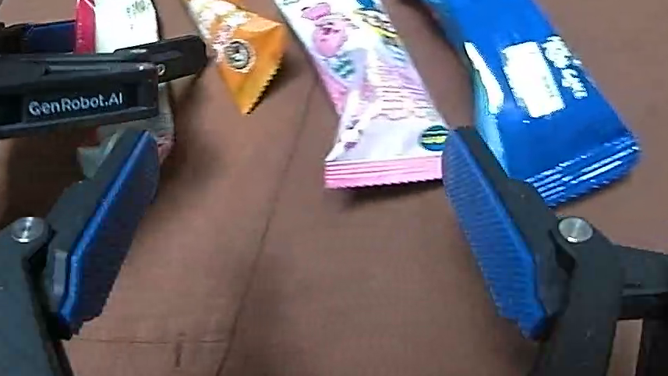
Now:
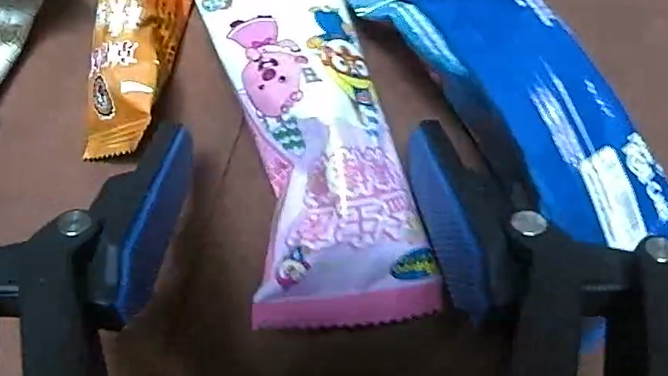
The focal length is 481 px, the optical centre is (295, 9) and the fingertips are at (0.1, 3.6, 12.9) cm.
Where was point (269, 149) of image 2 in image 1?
[332, 78]
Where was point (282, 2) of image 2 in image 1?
out of view
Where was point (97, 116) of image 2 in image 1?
[237, 73]
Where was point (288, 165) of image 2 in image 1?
[344, 80]
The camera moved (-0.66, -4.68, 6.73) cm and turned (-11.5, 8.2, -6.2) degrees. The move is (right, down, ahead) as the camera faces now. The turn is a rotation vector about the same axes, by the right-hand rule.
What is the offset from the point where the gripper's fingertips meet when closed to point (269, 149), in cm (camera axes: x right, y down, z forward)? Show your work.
In image 1: (332, 78)
Lens distortion: small
Without the rotation = (332, 78) rotated by (11.5, -8.2, 6.2) degrees = (261, -19)
Shift in y = -19 - 149 = -168 px
Pixels from centre = -19 - 9 = -28 px
Depth = (focal length · move down - pixels from centre · move ahead) / shift = (481 · (-4.68) - (-28) · 6.73) / (-168) = (-2251.08 - (-188.44)) / (-168) = -2062.64 / (-168) = 12.3 cm
Right of the camera = (x - centre x) · depth / focal length = (269 - 295) · 12.3 / 481 = -0.7 cm
Down from the camera = (y - centre y) · depth / focal length = (149 - 9) · 12.3 / 481 = 3.6 cm
From the fingertips = (right, down, depth) - fingertips = (-0.7, 3.6, 12.3) - (0.1, 3.6, 12.9) = (-0.8, 0.0, -0.6) cm
If I closed now, would that point be between the fingertips? yes
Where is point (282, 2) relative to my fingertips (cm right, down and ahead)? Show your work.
In image 1: out of view, so can't triangulate
Depth ≈ 13.7 cm
Right of the camera = (x - centre x) · depth / focal length = (282 - 295) · 13.7 / 481 = -0.4 cm
Down from the camera = (y - centre y) · depth / focal length = (2 - 9) · 13.7 / 481 = -0.2 cm
From the fingertips = (right, down, depth) - fingertips = (-0.4, -0.2, 13.7) - (0.1, 3.6, 12.9) = (-0.5, -3.8, 0.8) cm
If I closed now, would that point be between the fingertips? no
